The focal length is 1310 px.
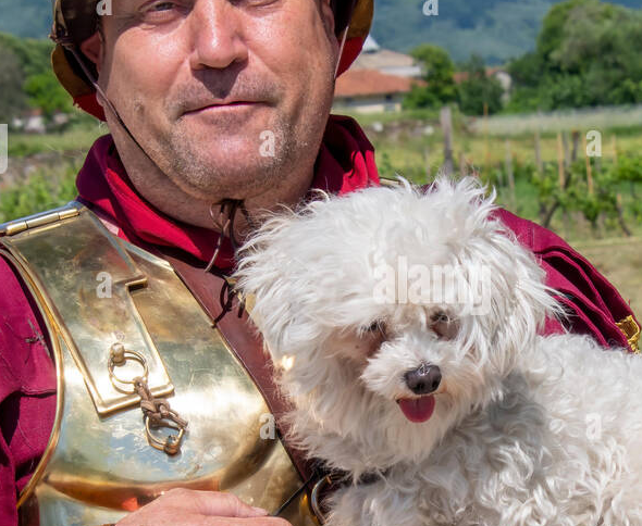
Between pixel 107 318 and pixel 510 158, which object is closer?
pixel 107 318

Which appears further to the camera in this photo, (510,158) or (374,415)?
(510,158)

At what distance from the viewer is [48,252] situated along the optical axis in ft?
7.65

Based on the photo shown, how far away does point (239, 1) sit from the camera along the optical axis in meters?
2.40

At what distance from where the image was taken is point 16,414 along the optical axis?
7.16ft

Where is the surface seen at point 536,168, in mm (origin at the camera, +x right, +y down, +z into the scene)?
(4541, -1983, 27355)

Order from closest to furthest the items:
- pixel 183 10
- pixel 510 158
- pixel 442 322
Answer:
pixel 442 322 → pixel 183 10 → pixel 510 158

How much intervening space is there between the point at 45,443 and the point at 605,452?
942 millimetres

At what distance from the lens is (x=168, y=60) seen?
7.70 feet

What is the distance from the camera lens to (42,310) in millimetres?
2222

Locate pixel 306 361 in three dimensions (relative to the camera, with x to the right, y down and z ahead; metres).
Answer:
(-0.02, 0.15, 2.04)

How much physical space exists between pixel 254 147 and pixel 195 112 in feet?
0.39

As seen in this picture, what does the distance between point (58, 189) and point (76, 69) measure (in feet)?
91.1

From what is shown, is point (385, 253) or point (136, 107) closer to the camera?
point (385, 253)

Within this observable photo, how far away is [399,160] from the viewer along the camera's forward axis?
3375 centimetres

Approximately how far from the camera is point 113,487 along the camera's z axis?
7.06 feet

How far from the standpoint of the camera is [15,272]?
232 centimetres

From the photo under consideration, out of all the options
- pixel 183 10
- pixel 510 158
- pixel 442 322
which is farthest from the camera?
pixel 510 158

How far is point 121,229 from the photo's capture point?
8.06 feet

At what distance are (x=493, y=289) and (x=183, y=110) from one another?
0.68 metres

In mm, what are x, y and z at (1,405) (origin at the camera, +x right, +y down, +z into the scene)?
(-519, 235, 2175)

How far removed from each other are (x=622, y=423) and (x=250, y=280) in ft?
2.30

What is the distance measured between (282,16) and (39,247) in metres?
0.59
